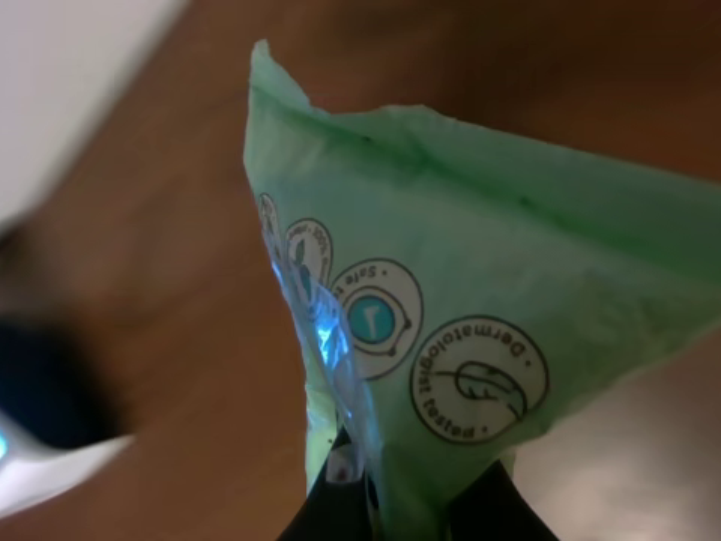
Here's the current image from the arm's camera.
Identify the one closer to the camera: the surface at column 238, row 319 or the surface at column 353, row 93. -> surface at column 353, row 93
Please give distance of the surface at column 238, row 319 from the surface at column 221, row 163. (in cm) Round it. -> 8
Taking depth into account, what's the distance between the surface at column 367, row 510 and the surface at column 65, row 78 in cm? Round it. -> 27
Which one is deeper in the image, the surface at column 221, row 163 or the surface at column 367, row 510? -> surface at column 221, row 163
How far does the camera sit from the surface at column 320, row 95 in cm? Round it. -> 23
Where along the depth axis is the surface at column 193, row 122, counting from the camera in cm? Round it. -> 27
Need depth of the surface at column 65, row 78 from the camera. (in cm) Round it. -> 25
